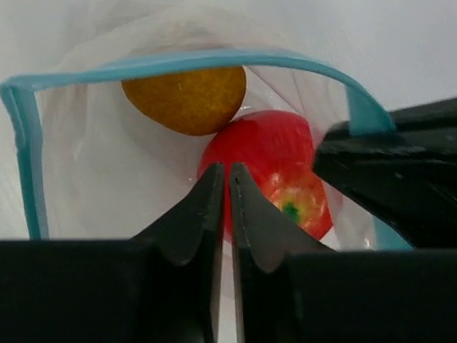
Question: Length of the brownish-orange fruit seen at (193, 102)? Roughly is fine. Answer in a sentence.
Answer: It's 6 centimetres long.

Question: Checking: how far is the brownish-orange fruit seen at (193, 102) from my camera right now? Roughly is fine. Tell me briefly.
Answer: Maybe 20 centimetres.

Question: What is the Euclidean distance between the red fruit seen at (270, 141) and the brownish-orange fruit seen at (193, 102)? Roughly is fine. Tell me briefly.
Answer: approx 4 centimetres

Question: What distance separates the red fruit seen at (270, 141) from the camera? Roughly is fine. Tell me briefly.
Answer: Around 21 centimetres.

